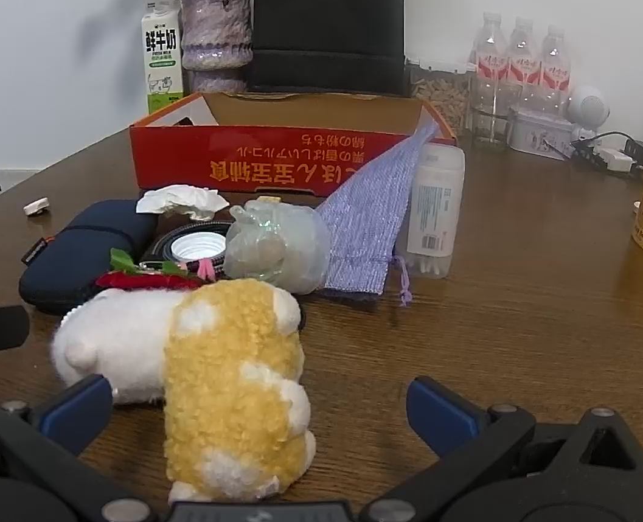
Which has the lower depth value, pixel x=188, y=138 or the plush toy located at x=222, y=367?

The plush toy located at x=222, y=367.

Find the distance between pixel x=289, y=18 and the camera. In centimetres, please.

Around 67.3 centimetres.

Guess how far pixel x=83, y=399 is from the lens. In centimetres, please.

Around 10.2 centimetres.

